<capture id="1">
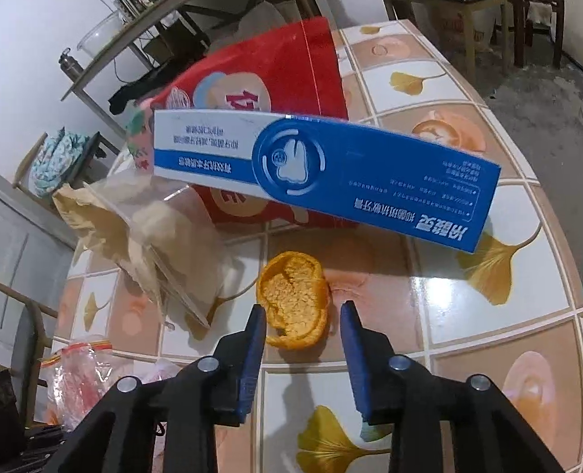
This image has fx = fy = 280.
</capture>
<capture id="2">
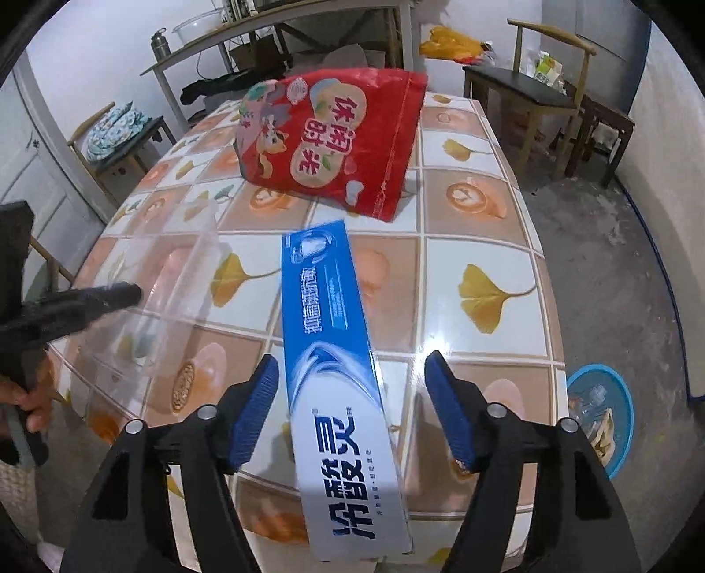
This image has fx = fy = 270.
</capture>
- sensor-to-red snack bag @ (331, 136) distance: 21.4cm
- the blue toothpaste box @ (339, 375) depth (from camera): 12.8cm
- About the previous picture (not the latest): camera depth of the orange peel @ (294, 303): 15.1cm
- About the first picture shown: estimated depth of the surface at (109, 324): 24.5cm
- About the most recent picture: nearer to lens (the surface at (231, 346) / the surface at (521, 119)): the surface at (231, 346)
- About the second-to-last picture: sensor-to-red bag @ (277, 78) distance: 15.3cm
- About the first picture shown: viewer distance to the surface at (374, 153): 11.9cm
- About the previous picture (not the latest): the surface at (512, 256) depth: 12.4cm
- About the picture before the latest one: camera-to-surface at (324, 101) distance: 15.2cm
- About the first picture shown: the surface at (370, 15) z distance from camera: 116.8cm
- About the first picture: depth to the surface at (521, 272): 11.7cm
